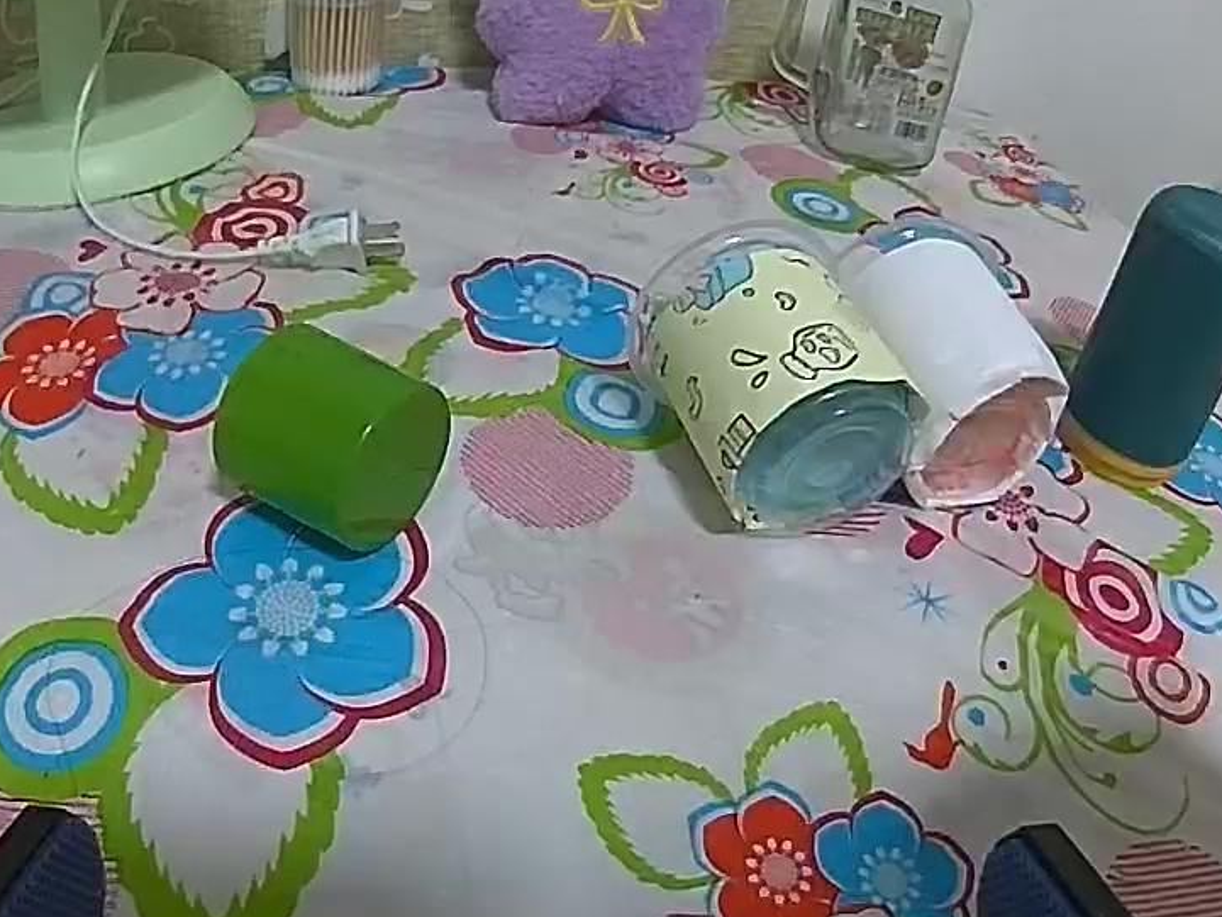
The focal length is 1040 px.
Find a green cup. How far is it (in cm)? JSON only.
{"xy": [334, 438], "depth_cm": 26.2}
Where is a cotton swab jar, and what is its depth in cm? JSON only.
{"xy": [338, 22], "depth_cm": 52.1}
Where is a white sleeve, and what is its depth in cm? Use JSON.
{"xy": [961, 370], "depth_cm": 29.6}
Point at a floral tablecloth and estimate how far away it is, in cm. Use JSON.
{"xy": [529, 692], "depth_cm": 26.1}
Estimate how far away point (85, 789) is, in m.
0.225
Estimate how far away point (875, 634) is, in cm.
28.6
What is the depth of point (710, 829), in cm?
23.5
